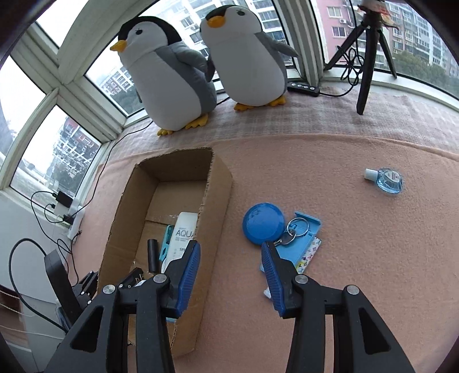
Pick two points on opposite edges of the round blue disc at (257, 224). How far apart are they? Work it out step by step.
True size ≈ 5.0 cm
Edges: (242, 228), (284, 217)
Size in pixels = sqrt((284 - 242)^2 + (228 - 217)^2) = 43 px
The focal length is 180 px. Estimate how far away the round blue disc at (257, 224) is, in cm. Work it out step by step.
Depth = focal length * true size / size in pixels = 180 * 5.0 / 43 = 20.9 cm
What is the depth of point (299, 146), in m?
0.238
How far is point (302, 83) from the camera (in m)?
0.296
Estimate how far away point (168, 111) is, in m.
0.333
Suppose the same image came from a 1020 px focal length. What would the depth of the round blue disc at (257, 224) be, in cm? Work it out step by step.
Depth = focal length * true size / size in pixels = 1020 * 5.0 / 43 = 118.6 cm
